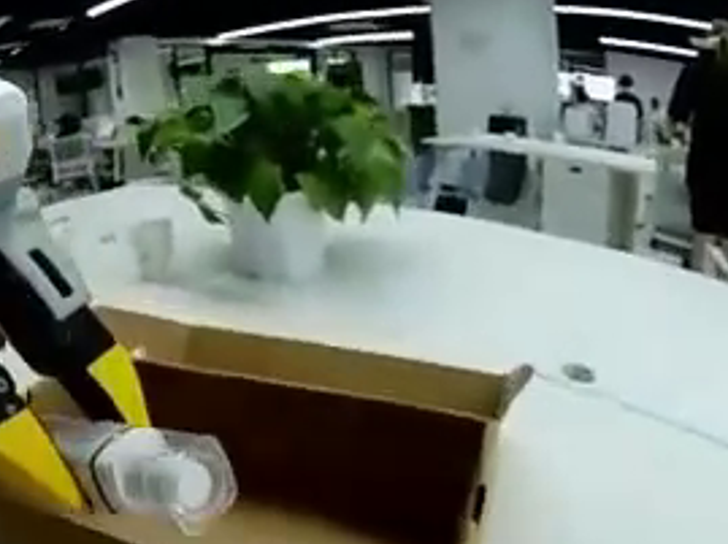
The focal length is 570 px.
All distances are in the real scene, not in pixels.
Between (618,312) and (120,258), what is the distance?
80.8cm

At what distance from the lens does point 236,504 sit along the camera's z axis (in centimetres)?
35.0

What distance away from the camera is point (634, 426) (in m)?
0.464

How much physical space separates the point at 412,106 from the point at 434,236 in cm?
487.5

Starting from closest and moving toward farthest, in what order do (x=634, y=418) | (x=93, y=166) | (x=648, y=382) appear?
(x=634, y=418) → (x=648, y=382) → (x=93, y=166)

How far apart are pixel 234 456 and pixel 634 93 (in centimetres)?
639.3

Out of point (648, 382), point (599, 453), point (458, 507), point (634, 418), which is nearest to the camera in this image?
point (458, 507)

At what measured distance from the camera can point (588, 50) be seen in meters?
5.778

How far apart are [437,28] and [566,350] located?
218.16 inches

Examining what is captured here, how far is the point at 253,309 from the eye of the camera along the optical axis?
703mm

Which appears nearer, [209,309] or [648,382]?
[648,382]

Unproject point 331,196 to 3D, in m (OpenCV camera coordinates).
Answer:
(-0.040, -0.099, 0.750)

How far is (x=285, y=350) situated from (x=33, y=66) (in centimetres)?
616.8

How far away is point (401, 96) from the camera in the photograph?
19.723ft

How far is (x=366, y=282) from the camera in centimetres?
80.6

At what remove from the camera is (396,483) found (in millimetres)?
328

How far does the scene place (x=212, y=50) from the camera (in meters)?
5.860

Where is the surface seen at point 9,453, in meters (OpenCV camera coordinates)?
(-0.120, 0.059, 0.161)

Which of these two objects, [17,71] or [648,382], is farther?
[17,71]

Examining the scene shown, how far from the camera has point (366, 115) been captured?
2.564ft

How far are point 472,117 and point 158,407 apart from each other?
5.573 meters

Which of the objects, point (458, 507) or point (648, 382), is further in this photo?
point (648, 382)

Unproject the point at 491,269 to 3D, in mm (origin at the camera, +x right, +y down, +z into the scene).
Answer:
(201, -9, 891)
